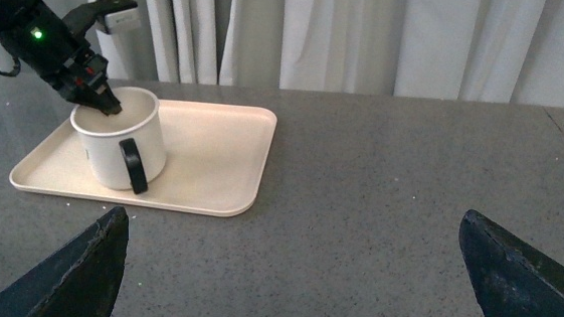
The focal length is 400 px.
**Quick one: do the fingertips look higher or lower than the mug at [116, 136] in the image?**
Lower

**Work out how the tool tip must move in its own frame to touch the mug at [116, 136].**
Left 15.9 cm / down 14.2 cm / forward 27.8 cm

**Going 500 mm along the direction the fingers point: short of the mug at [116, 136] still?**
No

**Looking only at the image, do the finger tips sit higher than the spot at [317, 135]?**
No

